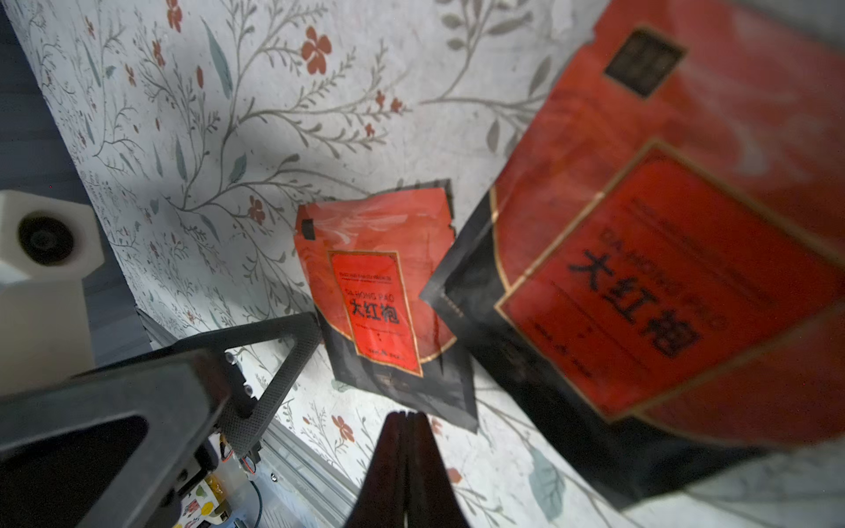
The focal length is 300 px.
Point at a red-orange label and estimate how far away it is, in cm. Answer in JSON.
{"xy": [368, 273], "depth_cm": 11.9}
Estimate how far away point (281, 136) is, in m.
0.13
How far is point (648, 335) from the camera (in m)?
0.07
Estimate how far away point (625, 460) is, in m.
0.08
